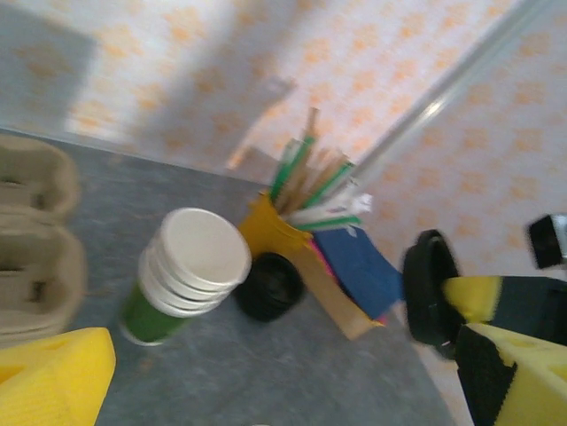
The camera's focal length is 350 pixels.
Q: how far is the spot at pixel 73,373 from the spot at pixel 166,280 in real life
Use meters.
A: Around 0.239 m
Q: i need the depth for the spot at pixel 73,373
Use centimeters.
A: Around 7.8 cm
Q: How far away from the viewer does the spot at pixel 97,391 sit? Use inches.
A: Around 3.4 in
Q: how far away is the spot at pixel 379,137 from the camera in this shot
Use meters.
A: Around 0.856 m
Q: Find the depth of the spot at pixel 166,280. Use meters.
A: Around 0.310 m
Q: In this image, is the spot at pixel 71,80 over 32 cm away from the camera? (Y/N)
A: Y
